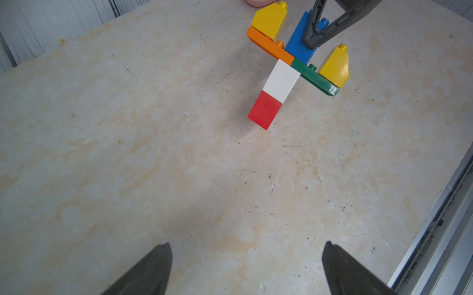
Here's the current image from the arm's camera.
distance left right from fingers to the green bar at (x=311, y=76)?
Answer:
8.2 cm to the right
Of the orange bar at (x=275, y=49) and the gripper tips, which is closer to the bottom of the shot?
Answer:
The gripper tips
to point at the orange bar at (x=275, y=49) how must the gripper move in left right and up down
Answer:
3.9 cm to the right / 10.2 cm up
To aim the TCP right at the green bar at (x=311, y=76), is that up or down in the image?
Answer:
Up
